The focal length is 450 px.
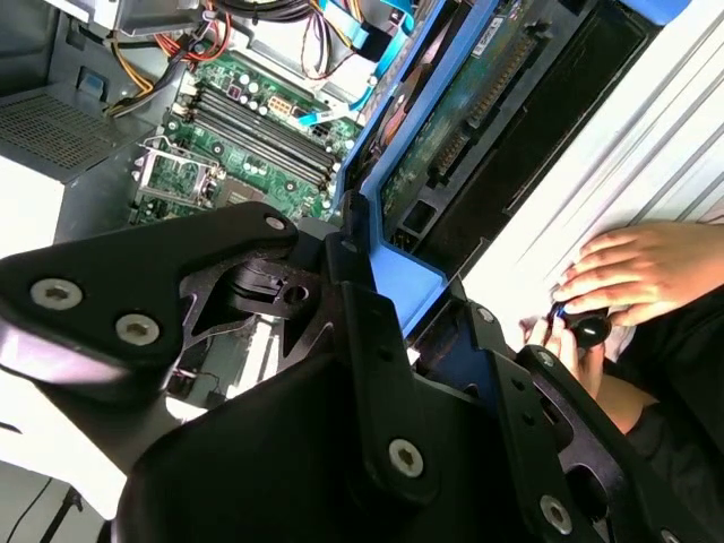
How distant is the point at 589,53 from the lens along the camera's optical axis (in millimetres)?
107

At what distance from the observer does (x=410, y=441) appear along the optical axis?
2.71 inches

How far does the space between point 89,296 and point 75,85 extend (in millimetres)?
428

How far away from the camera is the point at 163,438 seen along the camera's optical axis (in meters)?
0.061

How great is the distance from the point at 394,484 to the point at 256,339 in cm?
44.8

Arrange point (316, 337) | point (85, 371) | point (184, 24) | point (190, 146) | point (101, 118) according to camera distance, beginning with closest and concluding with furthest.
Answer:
point (85, 371), point (316, 337), point (184, 24), point (101, 118), point (190, 146)

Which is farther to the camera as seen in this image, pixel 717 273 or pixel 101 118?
pixel 717 273

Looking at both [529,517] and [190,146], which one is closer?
[529,517]

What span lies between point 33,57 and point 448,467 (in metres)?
0.454

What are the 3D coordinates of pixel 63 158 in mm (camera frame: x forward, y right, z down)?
(307, -206, -77)

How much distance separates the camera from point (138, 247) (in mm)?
81

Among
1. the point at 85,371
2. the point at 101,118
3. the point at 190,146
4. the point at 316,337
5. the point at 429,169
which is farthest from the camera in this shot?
the point at 190,146

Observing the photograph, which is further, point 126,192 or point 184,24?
point 126,192

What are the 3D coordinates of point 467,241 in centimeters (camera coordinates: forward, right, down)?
(13.6, 3.3, -0.8)

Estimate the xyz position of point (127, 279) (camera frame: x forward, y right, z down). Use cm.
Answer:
(7.3, -3.8, 0.2)

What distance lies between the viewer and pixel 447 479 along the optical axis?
2.85 inches

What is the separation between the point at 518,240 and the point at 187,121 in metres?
0.351

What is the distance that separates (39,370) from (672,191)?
54.2 cm

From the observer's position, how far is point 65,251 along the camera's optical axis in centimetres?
7.2

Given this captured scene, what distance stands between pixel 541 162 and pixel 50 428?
12.1 cm

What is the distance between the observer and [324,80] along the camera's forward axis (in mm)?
385

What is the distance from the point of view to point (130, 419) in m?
0.066

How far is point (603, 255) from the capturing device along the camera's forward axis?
458 millimetres
